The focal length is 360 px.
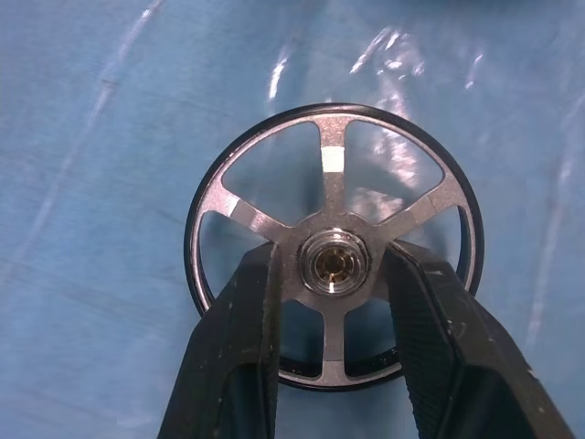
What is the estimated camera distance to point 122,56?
0.487 ft

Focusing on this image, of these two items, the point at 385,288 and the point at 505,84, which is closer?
the point at 385,288

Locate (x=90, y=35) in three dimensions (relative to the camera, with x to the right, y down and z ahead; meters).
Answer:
(-0.087, -0.080, 0.151)

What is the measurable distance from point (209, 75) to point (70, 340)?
4.51 inches

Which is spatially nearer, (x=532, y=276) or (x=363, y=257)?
(x=363, y=257)

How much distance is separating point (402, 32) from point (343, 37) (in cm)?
2.4

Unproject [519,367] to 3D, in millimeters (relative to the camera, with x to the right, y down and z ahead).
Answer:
(35, 23, 56)

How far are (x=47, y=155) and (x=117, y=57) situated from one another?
5.0 centimetres

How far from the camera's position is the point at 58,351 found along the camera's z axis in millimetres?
131

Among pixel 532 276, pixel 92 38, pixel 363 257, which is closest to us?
pixel 363 257

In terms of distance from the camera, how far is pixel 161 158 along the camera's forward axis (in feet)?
0.458

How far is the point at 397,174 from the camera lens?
130 millimetres

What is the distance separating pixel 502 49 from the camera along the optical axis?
0.140 m

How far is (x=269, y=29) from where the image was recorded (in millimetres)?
147

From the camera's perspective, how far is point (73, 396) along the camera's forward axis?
0.128 metres

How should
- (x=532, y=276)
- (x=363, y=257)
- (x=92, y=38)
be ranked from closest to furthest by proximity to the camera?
(x=363, y=257)
(x=532, y=276)
(x=92, y=38)

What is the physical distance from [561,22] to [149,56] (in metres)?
0.166

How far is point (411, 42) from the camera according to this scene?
0.468 ft

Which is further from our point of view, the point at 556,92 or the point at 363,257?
the point at 556,92

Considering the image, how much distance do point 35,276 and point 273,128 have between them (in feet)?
0.368

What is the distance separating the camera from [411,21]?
14.4 cm

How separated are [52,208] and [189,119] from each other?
0.210ft

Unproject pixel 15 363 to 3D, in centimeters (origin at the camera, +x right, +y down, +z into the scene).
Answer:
(-10.2, 5.2, 13.1)
